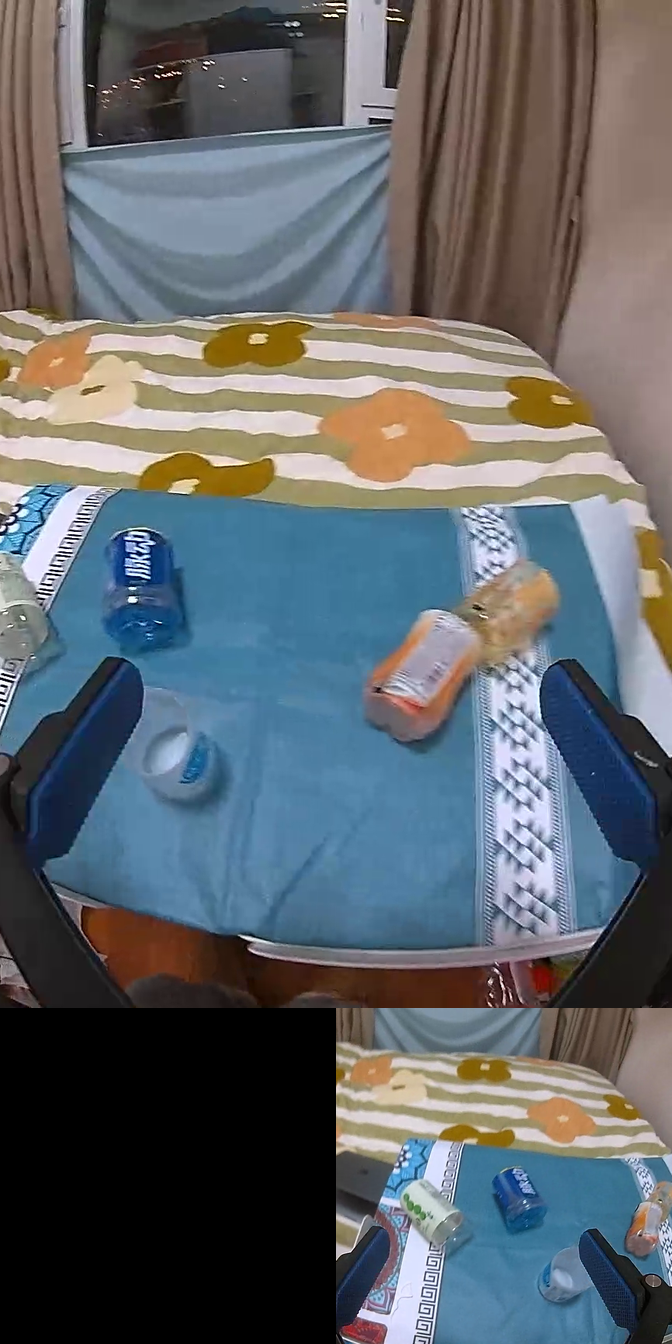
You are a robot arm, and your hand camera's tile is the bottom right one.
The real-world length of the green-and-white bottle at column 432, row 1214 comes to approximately 123 mm.
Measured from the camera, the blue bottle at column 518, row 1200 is 352 mm away.
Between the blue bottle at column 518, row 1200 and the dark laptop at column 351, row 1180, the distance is 451 mm.
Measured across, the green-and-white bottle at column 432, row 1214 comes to 61 mm.
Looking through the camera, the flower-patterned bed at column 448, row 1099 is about 953 mm away.
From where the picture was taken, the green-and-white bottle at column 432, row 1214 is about 323 mm away.
